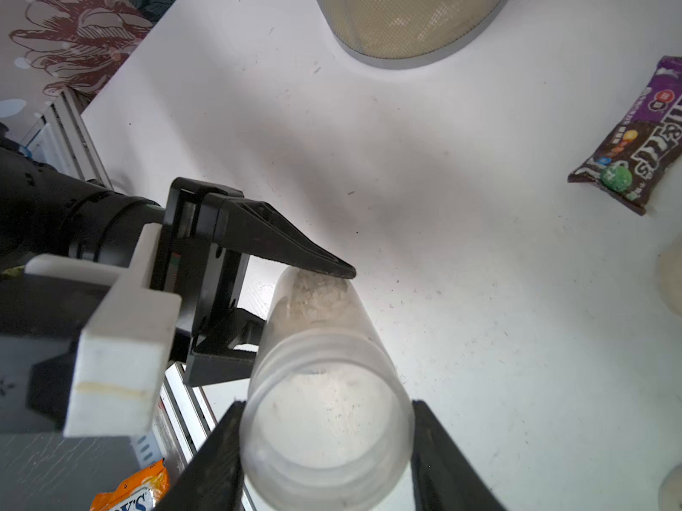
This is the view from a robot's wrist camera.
The distance from the camera to pixel column 293, row 161 is thirty-five centimetres.
Of pixel column 587, row 23 and pixel column 50, row 419, the one farther from the camera is pixel column 587, row 23.
As the crow flies, pixel column 587, row 23 to pixel column 111, row 237 is forty-three centimetres.
In this image, the depth of pixel column 210, row 134 is roughly forty centimetres.
Of the pair pixel column 543, row 117 and pixel column 111, row 237, the one farther out is pixel column 543, row 117.
